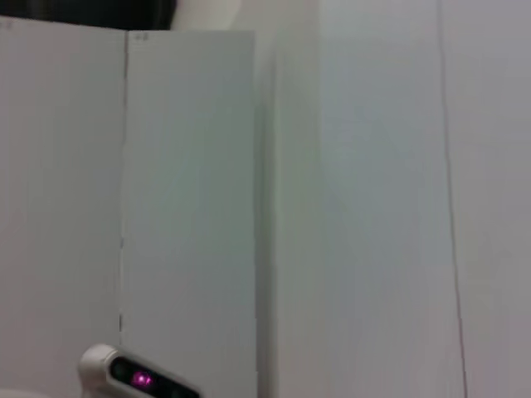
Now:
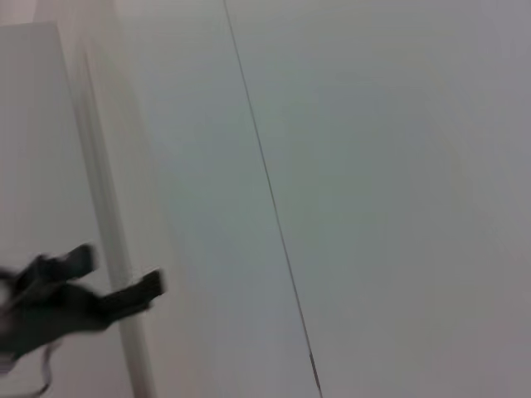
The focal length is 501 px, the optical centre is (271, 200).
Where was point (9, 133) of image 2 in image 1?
[196, 126]
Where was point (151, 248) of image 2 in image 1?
[305, 256]
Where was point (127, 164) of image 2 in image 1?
[297, 172]
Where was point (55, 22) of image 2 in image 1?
[253, 30]
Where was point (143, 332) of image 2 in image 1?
[280, 335]
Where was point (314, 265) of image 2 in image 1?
[494, 319]
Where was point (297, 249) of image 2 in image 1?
[476, 297]
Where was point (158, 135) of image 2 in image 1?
[336, 150]
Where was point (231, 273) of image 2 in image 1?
[390, 302]
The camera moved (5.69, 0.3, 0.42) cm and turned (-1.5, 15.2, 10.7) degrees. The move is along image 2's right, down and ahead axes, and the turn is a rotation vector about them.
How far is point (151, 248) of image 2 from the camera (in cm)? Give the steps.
Match in image 1: (305, 256)
Lens distortion: small
With the camera's turn undone = (305, 256) rotated by (1.5, -15.2, -10.7) degrees = (180, 249)
Parallax in x = 180 - 151 = 29 px
Pixels from centre = 180 - 271 = -91 px
Depth = (focal length × move right - pixels from centre × move ahead) / parallax = (501 × 5.69 - (-91) × 0.42) / 29 = (2850.69 - (-38.22)) / 29 = 2888.91 / 29 = 99.6 cm
